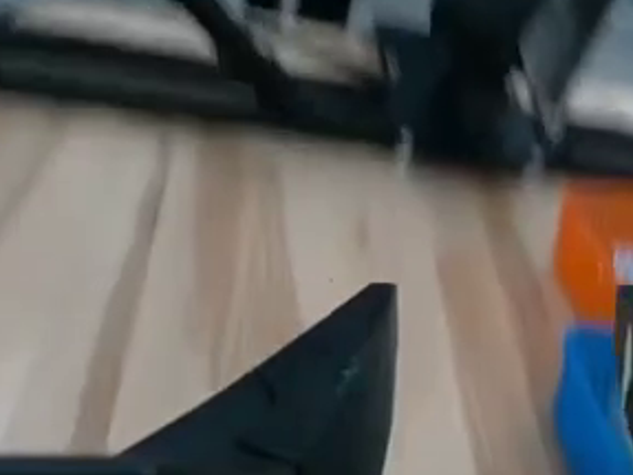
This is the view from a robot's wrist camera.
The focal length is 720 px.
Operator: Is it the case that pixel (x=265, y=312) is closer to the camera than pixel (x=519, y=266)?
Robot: yes
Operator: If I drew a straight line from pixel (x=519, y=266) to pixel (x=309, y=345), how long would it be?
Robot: around 42.8 centimeters
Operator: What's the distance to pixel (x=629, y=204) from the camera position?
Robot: around 48.0 centimeters
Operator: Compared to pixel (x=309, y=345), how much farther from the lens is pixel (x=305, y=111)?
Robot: around 45.8 centimeters
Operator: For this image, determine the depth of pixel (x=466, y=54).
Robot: around 53.2 centimeters
